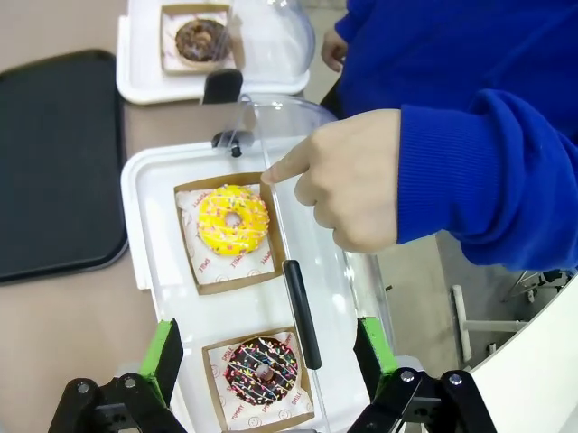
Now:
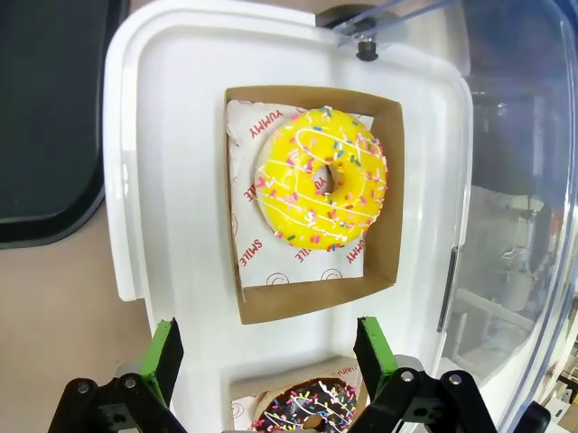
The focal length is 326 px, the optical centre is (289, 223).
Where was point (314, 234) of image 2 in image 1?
[228, 244]
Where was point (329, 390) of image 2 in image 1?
[266, 343]
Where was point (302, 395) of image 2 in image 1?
[248, 346]
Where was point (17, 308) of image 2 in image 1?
[84, 308]
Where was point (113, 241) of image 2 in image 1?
[134, 260]
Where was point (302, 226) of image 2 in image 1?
[220, 241]
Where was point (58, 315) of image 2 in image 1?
[107, 309]
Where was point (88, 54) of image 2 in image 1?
[112, 181]
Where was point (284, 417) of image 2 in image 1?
[238, 362]
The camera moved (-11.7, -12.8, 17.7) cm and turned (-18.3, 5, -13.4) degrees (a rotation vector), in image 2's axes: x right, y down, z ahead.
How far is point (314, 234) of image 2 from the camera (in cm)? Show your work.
Match in image 1: (228, 244)
Lens distortion: small
With the camera's turn undone = (228, 244) rotated by (18.3, -5, 13.4) degrees = (204, 119)
Shift in y = 119 - 234 = -115 px
Pixels from centre = 119 - 223 = -104 px
Depth = (focal length * move down - pixels from centre * move ahead) / shift = (326 * (-12.8) - (-104) * 17.7) / (-115) = (-4172.8 - (-1840.8)) / (-115) = -2332 / (-115) = 20.3 cm
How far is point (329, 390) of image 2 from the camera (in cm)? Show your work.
Match in image 1: (266, 343)
Lens distortion: too large to triangulate
Estimated depth ≈ 24.2 cm
